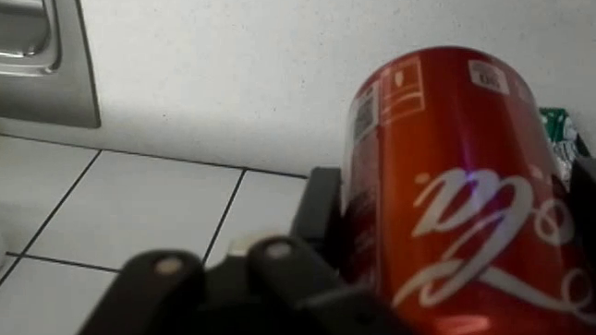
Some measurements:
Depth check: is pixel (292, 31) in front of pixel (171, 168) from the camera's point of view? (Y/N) Y
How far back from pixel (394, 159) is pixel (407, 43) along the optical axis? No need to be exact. 59 cm
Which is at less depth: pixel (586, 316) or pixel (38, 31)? Pixel (586, 316)
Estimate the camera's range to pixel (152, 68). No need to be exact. 84 cm
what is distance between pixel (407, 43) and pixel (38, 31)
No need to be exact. 50 cm
